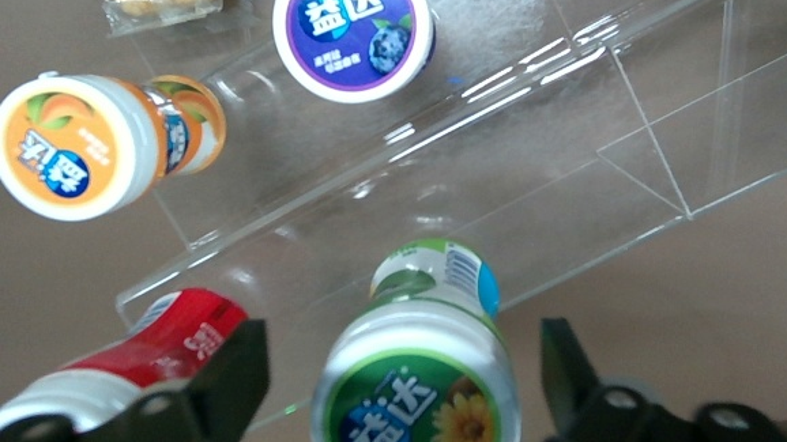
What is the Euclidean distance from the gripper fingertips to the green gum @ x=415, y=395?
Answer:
approximately 1.0 inches
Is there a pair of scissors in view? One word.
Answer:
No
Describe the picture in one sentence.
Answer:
Four gum bottles with orange, purple, red and green labels are on and around a clear plastic tray, with dark gripper fingers at the bottom edge.
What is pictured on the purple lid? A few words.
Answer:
Blueberries with green leaves
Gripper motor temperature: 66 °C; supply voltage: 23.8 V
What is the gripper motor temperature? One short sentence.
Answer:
The gripper motor temperature is 66 °C.
